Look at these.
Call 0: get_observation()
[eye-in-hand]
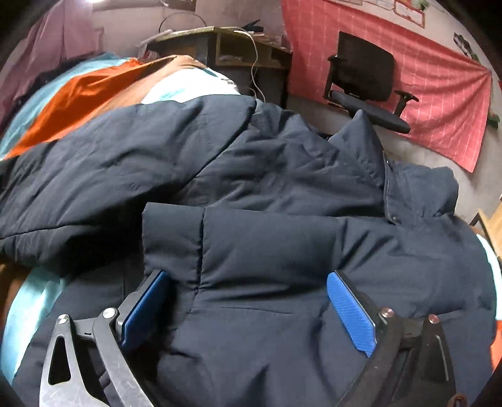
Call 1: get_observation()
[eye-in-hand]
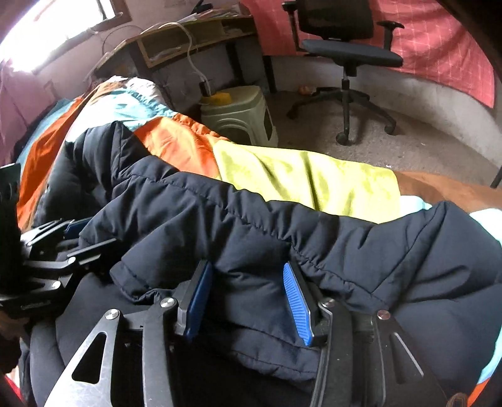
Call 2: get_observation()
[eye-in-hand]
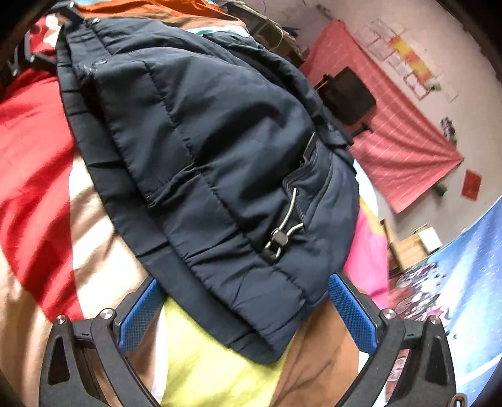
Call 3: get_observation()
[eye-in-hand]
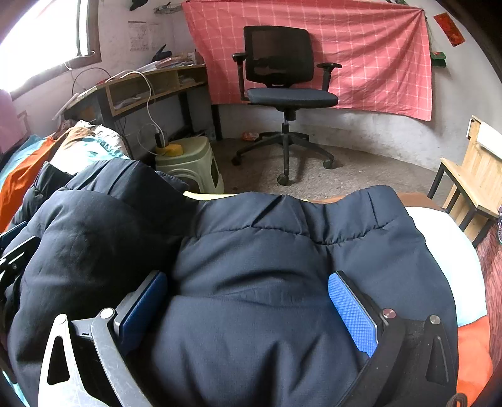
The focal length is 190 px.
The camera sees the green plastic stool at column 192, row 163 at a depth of 0.719 m.
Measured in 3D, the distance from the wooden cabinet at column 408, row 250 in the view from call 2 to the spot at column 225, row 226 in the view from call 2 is 1.479 m.
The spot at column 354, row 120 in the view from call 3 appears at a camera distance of 1.209 m.
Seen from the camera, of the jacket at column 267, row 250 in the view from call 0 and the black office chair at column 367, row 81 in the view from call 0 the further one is the black office chair.
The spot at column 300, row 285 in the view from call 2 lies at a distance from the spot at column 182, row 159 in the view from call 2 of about 0.105 m.
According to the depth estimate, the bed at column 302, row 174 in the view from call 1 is 0.176 m from the camera.
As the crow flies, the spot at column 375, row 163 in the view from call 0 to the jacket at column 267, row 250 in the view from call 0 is 0.192 m.
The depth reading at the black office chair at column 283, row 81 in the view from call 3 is 1.043 m.
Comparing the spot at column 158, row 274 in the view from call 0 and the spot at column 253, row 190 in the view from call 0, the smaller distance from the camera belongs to the spot at column 158, row 274 in the view from call 0.
